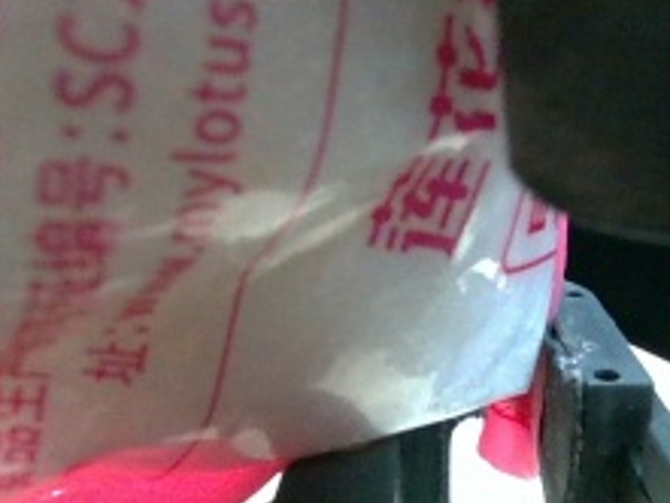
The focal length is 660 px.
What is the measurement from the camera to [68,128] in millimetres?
44

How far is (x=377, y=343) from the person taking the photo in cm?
6.3

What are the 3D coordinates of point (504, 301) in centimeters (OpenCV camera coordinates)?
(1.8, 0.5, 6.8)

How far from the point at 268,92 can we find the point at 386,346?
2.8 centimetres

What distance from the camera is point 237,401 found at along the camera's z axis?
6.1 centimetres

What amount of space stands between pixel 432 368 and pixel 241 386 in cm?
2.0

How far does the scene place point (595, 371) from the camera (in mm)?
72

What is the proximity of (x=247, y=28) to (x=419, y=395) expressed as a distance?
1.61 inches

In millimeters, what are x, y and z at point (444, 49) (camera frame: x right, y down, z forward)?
(9, -16, 51)

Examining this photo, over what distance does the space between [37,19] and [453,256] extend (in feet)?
0.123

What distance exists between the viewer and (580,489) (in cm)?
7.3

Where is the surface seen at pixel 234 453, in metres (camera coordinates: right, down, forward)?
(-0.009, 0.019, 0.064)

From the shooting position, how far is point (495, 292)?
6.7 cm

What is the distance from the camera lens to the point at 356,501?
2.39 inches

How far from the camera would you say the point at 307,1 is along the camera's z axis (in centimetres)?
4.6

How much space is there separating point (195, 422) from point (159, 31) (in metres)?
0.033

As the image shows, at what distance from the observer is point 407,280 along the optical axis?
61mm
